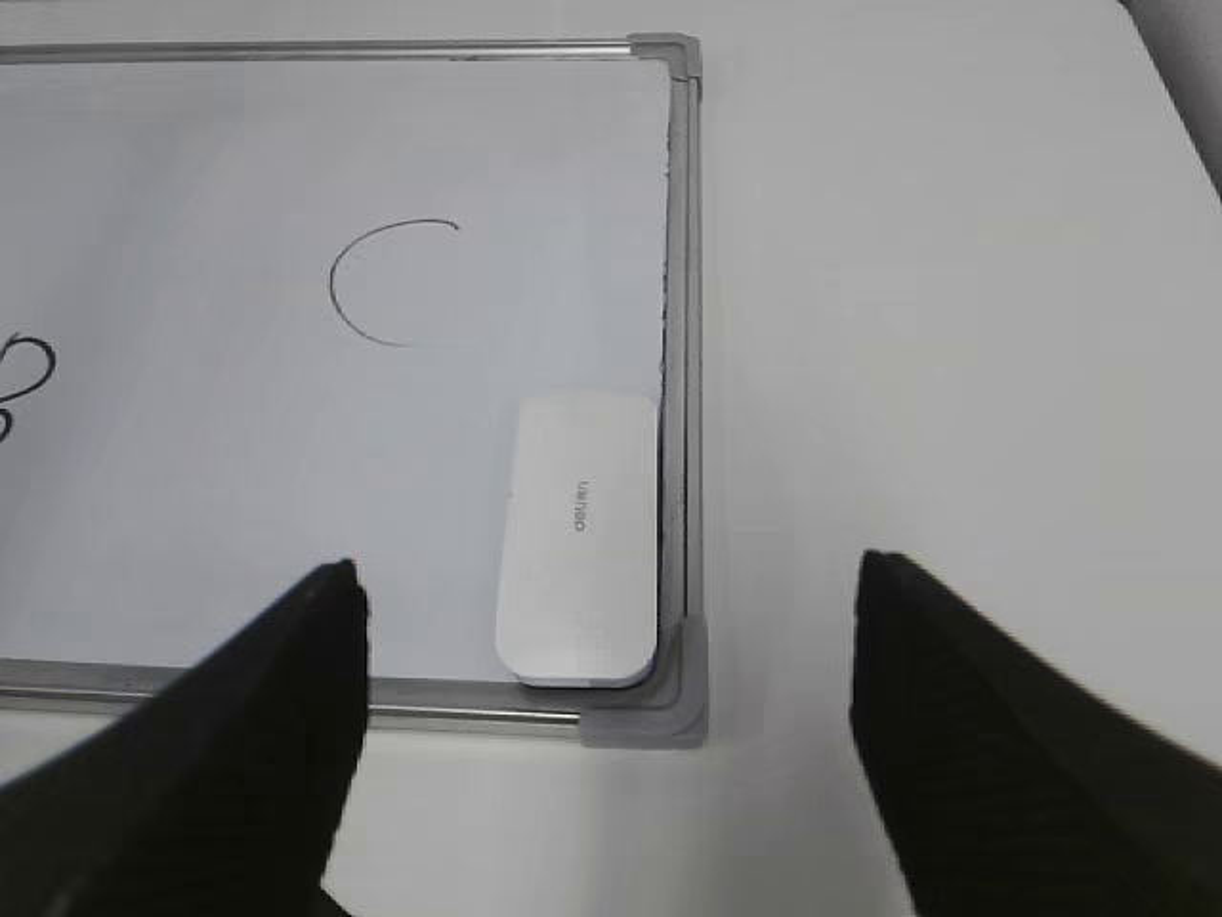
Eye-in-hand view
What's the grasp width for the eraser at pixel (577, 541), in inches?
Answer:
About 2.4 inches across.
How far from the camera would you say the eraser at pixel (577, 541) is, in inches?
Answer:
About 14.7 inches.
